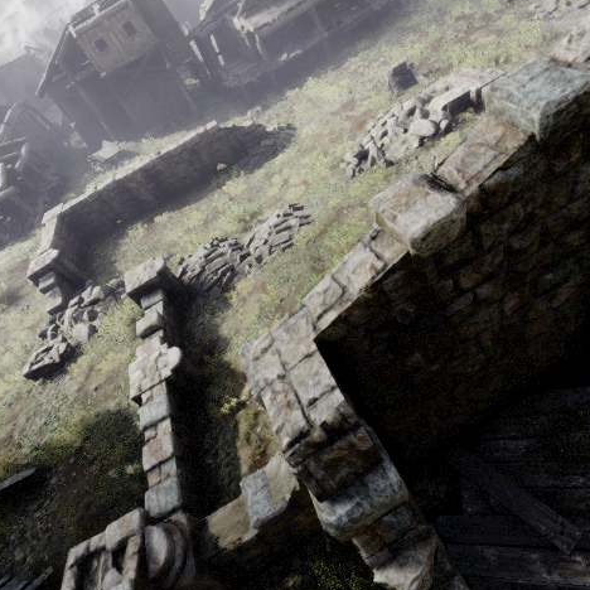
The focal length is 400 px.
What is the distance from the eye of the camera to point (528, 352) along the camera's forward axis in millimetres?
6212

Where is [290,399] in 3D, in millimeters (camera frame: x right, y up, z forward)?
(-39, -989, 3938)

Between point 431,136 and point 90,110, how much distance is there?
3241 centimetres

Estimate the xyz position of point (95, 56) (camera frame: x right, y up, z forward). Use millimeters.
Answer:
(-14581, 17506, 28663)

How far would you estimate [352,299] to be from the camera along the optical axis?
4114 mm

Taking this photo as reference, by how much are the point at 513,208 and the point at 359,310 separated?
74.1 inches

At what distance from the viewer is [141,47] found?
2942 cm

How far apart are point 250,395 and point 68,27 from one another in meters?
34.9

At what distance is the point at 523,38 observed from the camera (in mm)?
17845

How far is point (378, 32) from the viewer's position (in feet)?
94.3

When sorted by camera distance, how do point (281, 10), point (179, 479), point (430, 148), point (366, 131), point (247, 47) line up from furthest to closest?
point (247, 47)
point (281, 10)
point (366, 131)
point (430, 148)
point (179, 479)

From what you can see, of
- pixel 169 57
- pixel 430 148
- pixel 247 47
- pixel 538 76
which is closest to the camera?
pixel 538 76

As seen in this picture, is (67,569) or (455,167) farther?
(67,569)

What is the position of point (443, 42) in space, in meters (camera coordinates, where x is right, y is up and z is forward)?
(8.05, 13.74, 21.09)

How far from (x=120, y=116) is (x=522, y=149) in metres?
41.9

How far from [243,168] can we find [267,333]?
62.7 feet

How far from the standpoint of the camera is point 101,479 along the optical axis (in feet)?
37.4

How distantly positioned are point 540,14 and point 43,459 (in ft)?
92.8

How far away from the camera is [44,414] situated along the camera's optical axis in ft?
46.0

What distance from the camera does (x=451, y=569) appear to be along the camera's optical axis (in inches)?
187

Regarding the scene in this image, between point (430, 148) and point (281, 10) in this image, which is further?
point (281, 10)

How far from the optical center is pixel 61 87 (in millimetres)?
32640

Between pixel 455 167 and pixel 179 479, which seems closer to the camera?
pixel 455 167
